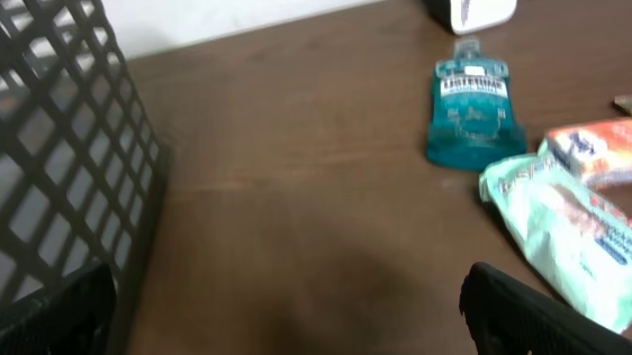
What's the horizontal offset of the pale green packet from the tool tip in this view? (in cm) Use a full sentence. Relative to the jaws, the side-to-side position of the pale green packet is 18.0 centimeters right.
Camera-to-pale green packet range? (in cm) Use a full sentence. Relative to the camera, the pale green packet sits at a depth of 22.2 centimeters.
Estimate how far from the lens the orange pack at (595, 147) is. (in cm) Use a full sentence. Measured from the camera, the orange pack at (595, 147) is 26.4 centimeters away.
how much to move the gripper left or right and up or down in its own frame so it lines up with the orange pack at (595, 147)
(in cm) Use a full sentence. To center the orange pack at (595, 147) on the tool axis, the gripper moves 22.8 centimeters right and 4.0 centimeters down.
